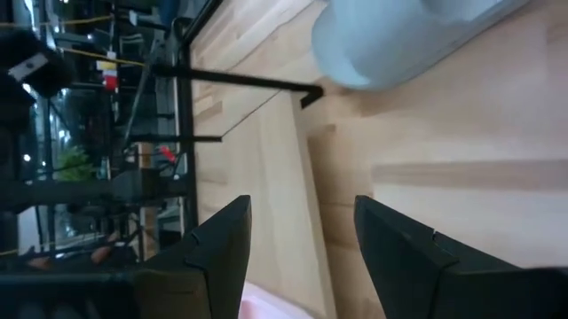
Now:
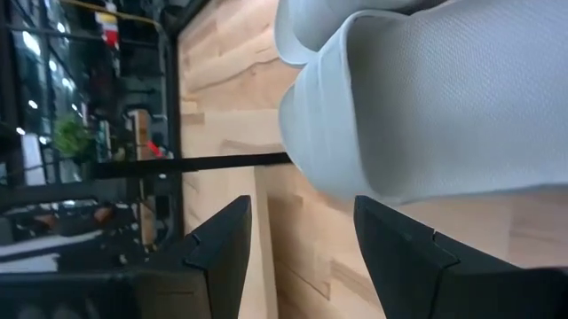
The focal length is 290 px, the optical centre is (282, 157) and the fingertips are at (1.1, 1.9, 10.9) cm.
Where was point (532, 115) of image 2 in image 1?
out of view
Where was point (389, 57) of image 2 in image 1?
out of view
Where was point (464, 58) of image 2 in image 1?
out of view
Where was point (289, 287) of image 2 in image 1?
[328, 223]
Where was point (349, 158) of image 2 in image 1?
out of view
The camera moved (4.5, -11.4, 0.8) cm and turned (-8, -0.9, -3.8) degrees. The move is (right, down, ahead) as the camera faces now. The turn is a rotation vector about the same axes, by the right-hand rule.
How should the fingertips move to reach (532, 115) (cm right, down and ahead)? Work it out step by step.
In image 1: out of view, so can't triangulate
Estimated depth: about 10.5 cm
Right of the camera = (x - centre x) * depth / focal length = (532 - 282) * 10.5 / 290 = 9.1 cm
Down from the camera = (y - centre y) * depth / focal length = (115 - 157) * 10.5 / 290 = -1.5 cm
Offset = (right, down, depth) - fingertips = (9.1, -1.5, 10.5) - (1.1, 1.9, 10.9) = (8.0, -3.4, -0.4) cm
Between the fingers? no
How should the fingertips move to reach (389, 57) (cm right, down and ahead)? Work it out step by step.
In image 1: out of view, so can't triangulate
Estimated depth: about 15.3 cm
Right of the camera = (x - centre x) * depth / focal length = (389 - 282) * 15.3 / 290 = 5.6 cm
Down from the camera = (y - centre y) * depth / focal length = (57 - 157) * 15.3 / 290 = -5.3 cm
Offset = (right, down, depth) - fingertips = (5.6, -5.3, 15.3) - (1.1, 1.9, 10.9) = (4.5, -7.2, 4.4) cm
Between the fingers? no
